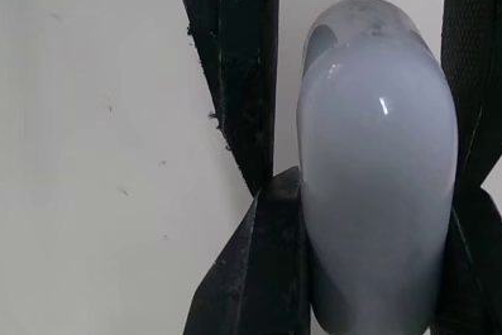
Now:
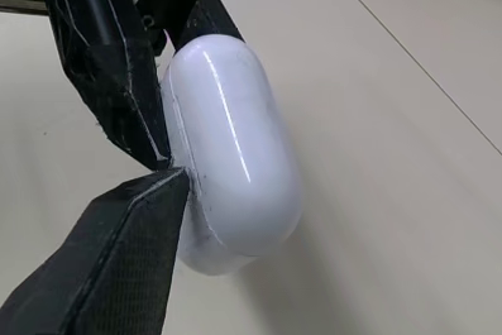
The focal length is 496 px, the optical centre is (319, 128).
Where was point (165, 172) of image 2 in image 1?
on the gripper
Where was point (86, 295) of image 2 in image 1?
on the gripper
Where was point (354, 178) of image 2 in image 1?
hidden
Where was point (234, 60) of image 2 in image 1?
moved
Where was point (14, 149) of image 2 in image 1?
out of view
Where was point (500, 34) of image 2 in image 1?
out of view
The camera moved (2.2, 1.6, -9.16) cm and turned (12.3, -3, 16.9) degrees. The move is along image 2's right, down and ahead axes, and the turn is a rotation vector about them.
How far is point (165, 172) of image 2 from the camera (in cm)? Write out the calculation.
Same point in image 1: it moves with the camera, so can't triangulate
Estimated depth ≈ 9.3 cm
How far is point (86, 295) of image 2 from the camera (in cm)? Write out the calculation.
Same point in image 1: it moves with the camera, so can't triangulate
Estimated depth ≈ 6.0 cm
